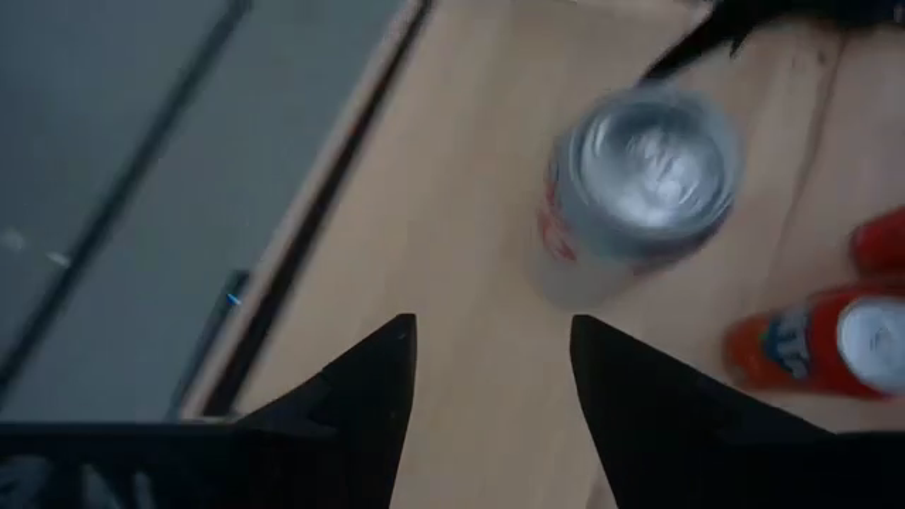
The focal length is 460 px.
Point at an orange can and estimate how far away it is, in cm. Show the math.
Pixel: (825, 345)
Edges: (814, 296), (814, 390)
Size in pixels = 390 - 296 = 94 px
True size ~ 6.1 cm
Depth = focal length * true size / size in pixels = 460 * 6.1 / 94 = 29.9 cm
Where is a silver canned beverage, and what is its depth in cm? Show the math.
Pixel: (642, 178)
Edges: (588, 116), (666, 263)
Size in pixels = sqrt((666 - 588)**2 + (263 - 116)**2) = 166 px
True size ~ 5.7 cm
Depth = focal length * true size / size in pixels = 460 * 5.7 / 166 = 15.8 cm
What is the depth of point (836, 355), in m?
0.268
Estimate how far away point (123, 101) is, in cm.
147.7
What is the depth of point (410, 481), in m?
0.240
